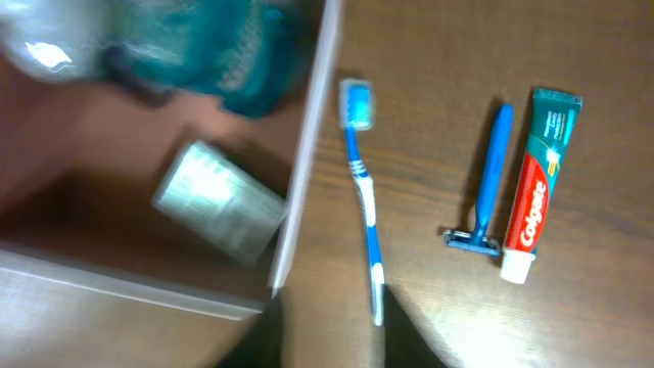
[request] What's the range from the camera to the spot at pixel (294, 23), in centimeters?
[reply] Approximately 26.0 centimeters.
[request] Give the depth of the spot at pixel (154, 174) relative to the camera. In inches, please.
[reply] Approximately 10.7 inches.
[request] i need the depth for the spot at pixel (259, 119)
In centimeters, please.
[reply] Approximately 26.6 centimeters.
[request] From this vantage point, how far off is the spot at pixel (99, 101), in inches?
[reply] Approximately 10.6 inches.
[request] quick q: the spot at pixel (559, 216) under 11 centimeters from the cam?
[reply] No.
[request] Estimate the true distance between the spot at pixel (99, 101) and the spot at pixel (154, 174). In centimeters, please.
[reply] Approximately 7.4 centimeters.
